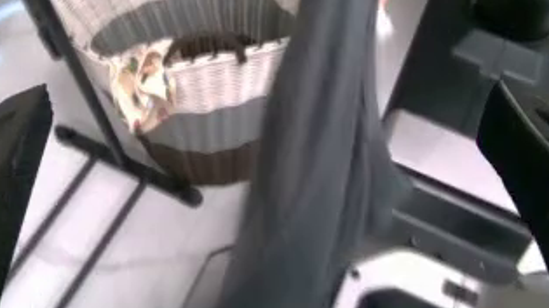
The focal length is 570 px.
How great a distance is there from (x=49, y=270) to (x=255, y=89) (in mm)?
616

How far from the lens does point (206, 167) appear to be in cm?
120.6

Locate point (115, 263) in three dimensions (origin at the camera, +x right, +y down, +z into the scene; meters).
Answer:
(-0.343, 0.237, 1.216)

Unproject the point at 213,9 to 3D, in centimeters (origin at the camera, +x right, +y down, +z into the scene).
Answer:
(-13.3, -31.6, 121.7)

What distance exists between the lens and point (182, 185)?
1.275 metres

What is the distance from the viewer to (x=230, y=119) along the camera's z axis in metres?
1.041

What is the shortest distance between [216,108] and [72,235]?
0.499 m

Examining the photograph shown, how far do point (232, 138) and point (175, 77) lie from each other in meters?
0.251

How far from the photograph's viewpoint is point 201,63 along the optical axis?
885mm

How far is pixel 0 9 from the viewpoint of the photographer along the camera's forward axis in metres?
1.512

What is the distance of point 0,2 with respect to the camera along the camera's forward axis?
1.499 metres

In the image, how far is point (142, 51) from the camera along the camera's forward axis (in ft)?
2.732

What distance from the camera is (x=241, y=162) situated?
120.9 cm

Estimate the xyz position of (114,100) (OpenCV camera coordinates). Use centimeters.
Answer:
(-25.9, -8.7, 89.7)

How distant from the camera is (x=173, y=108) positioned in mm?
901
